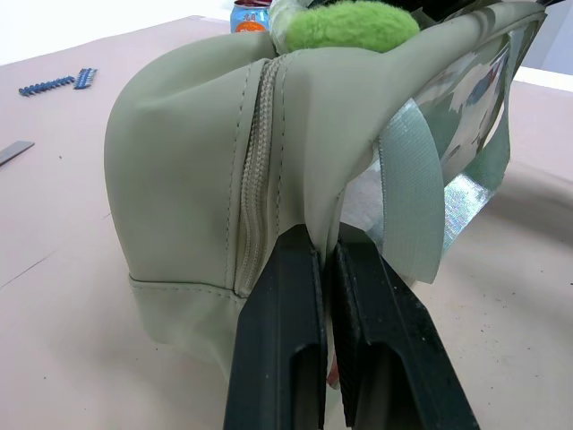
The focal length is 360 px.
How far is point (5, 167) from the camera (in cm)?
30.1
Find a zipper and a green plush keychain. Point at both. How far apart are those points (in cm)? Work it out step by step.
Zipper: pixel (255, 170), depth ≈ 9.8 cm
Green plush keychain: pixel (374, 26), depth ≈ 10.5 cm
Offset in the image plane ≈ 5.6 cm
Depth offset = 10.5 - 9.8 = 0.7 cm
Total distance = √(offset in the image plane² + depth offset²) = √(5.6² + 0.7²) = 5.6 cm
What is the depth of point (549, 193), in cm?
31.4
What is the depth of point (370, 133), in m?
0.082
